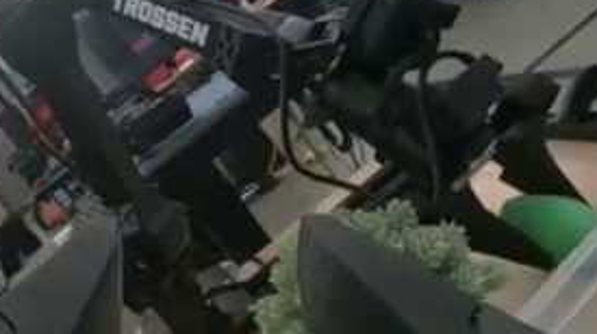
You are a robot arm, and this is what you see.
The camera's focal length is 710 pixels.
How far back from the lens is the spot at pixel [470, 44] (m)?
The camera is 4.285 metres from the spot at pixel [470, 44].
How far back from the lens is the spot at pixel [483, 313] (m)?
The camera is 0.078 metres from the spot at pixel [483, 313].
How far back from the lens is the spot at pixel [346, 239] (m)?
The camera is 0.099 metres from the spot at pixel [346, 239].
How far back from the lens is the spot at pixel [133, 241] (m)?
The camera is 0.685 metres from the spot at pixel [133, 241].
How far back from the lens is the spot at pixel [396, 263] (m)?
The camera is 0.092 metres from the spot at pixel [396, 263].
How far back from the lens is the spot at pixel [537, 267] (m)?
The camera is 0.531 metres from the spot at pixel [537, 267].
